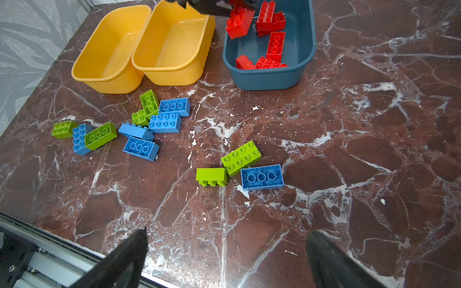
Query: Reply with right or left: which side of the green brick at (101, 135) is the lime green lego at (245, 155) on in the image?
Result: right
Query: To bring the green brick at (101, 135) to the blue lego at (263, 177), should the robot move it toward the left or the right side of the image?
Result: right
